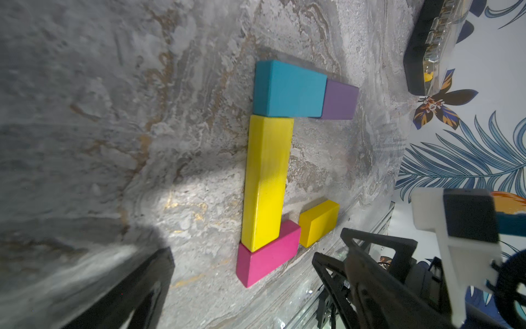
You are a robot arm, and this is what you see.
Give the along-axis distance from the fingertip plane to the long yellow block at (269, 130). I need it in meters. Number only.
0.045

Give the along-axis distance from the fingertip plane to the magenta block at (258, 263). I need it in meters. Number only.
0.027

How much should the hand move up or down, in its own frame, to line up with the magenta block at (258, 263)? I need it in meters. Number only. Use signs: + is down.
+0.041

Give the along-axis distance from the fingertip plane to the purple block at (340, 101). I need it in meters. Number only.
0.101

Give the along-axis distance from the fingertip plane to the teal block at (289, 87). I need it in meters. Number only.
0.057

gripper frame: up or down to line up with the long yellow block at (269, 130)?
up

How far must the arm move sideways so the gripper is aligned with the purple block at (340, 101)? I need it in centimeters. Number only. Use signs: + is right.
+7.1

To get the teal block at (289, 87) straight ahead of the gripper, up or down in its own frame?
up

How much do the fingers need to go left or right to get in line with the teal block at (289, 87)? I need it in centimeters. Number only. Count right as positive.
+1.9

